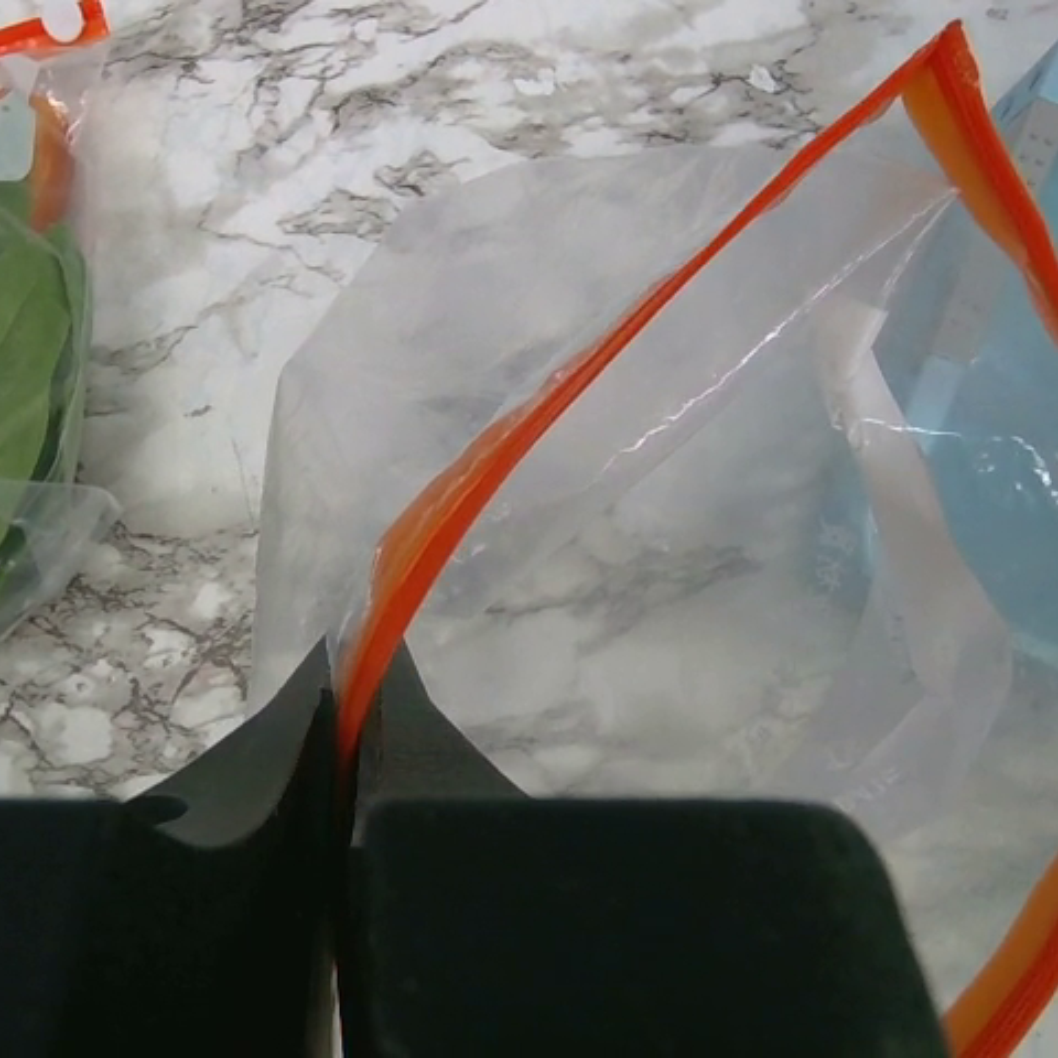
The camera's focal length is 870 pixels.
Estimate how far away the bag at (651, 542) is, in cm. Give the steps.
Physical span: about 25.6 cm
Edge pixels: (261, 542), (973, 542)
Span in pixels = 973 - 261 = 712 px
Distance = focal length * physical span / span in pixels = 870 * 25.6 / 712 = 31.3 cm
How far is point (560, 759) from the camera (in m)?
0.310
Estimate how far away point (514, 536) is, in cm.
31.8
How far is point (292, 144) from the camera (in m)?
0.336
